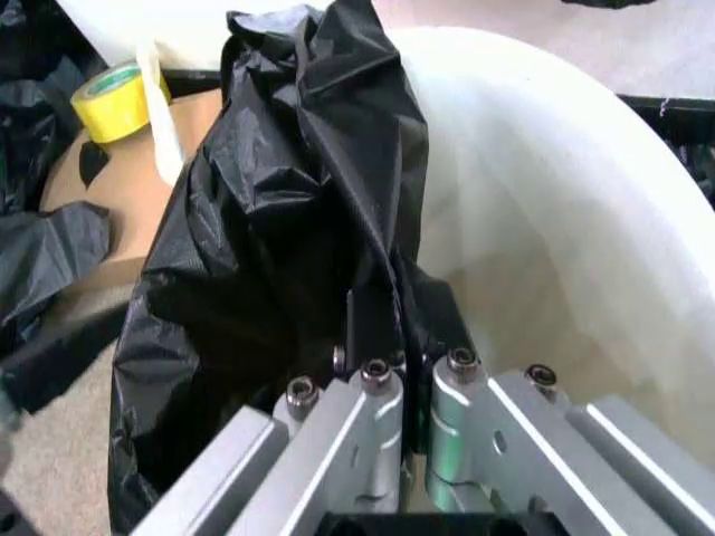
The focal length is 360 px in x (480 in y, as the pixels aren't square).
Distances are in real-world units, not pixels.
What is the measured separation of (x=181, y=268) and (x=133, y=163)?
0.415m

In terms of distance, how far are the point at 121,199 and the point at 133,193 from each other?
0.020m

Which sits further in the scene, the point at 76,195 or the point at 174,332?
the point at 76,195

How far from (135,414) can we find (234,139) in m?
0.103

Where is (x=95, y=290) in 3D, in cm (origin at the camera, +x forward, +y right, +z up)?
(51.8, -37.4, -2.4)

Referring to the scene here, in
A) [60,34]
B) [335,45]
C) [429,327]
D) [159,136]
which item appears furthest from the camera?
[60,34]

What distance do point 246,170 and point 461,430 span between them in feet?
0.442

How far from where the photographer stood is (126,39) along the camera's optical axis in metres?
0.529

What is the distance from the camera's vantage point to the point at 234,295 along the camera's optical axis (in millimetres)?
178

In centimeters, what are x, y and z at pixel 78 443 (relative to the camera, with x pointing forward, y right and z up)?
(46.0, -35.5, -16.9)

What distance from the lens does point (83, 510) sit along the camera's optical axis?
0.431m

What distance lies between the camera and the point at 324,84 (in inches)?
5.57

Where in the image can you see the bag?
[280, 245]

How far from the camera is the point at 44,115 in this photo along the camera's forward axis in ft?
1.685

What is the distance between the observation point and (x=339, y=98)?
14.2 centimetres

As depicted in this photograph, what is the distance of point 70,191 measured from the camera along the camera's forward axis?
51.2cm

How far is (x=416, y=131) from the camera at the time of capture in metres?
0.145

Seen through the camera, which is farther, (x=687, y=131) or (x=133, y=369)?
(x=687, y=131)
